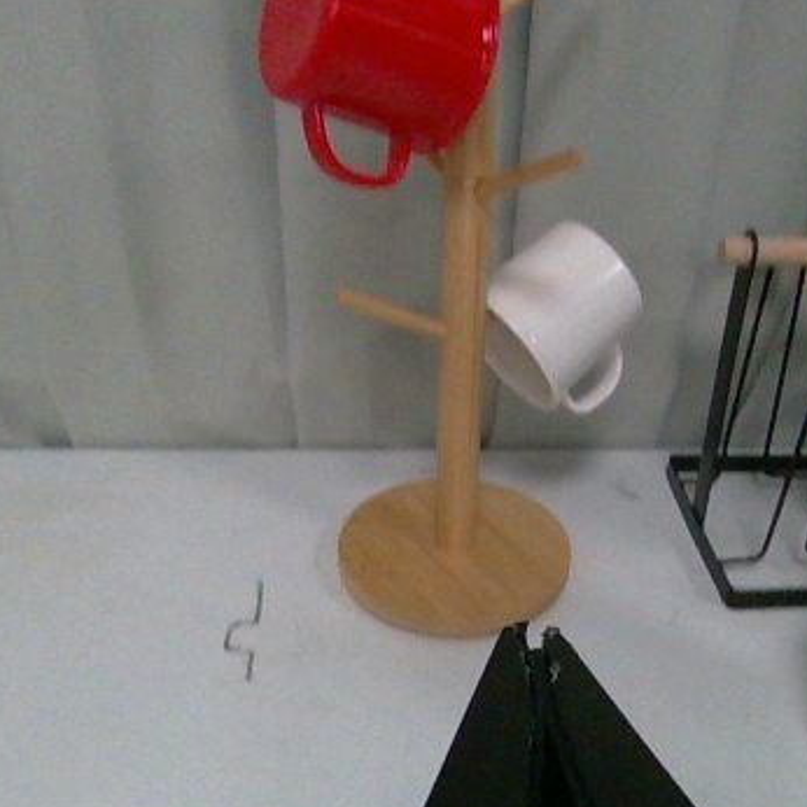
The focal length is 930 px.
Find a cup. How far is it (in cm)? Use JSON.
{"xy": [379, 33], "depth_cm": 32.5}
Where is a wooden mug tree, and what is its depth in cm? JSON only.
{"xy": [453, 553], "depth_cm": 49.9}
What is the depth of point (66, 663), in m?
0.448
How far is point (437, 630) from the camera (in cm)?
45.9
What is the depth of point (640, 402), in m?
0.586
